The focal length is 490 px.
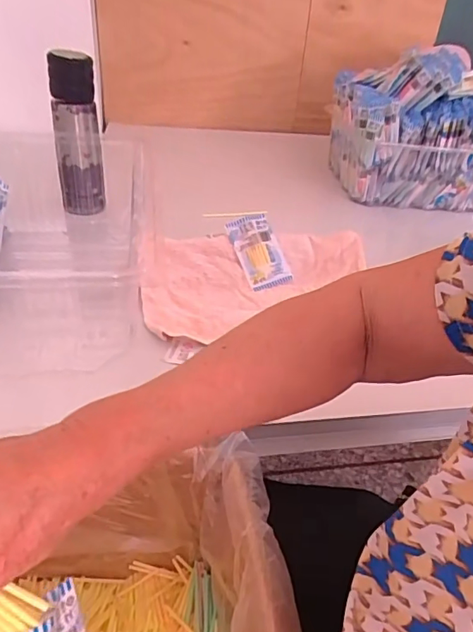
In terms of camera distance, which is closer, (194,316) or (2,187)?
(194,316)

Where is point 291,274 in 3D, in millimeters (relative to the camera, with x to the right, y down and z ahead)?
(78, -58, 695)

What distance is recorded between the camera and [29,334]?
564 mm

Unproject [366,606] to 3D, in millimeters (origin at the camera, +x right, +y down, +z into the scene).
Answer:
(81, 181, 295)

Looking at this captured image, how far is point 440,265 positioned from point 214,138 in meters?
1.193

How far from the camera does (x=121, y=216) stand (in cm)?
83.8

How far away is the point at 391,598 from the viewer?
294 millimetres

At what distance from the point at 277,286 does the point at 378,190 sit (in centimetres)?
43.7

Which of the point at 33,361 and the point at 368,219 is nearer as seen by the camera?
the point at 33,361

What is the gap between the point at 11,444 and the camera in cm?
24.5

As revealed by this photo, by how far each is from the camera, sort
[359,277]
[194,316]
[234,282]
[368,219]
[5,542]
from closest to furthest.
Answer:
1. [5,542]
2. [359,277]
3. [194,316]
4. [234,282]
5. [368,219]

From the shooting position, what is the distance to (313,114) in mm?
1459

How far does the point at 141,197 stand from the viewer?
592 millimetres

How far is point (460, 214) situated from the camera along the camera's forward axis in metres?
1.009

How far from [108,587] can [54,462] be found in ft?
1.077

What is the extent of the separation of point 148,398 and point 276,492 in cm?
34.6

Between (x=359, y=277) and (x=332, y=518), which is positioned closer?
(x=359, y=277)

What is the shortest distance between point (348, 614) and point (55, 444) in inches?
7.89

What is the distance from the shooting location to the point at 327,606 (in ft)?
1.769

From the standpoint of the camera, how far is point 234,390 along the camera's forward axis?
29.4 cm

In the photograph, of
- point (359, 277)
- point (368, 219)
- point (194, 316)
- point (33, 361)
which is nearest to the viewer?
point (359, 277)

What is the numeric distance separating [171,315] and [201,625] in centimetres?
33.3

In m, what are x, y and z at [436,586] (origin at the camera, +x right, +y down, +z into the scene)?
(0.115, 0.155, 0.270)
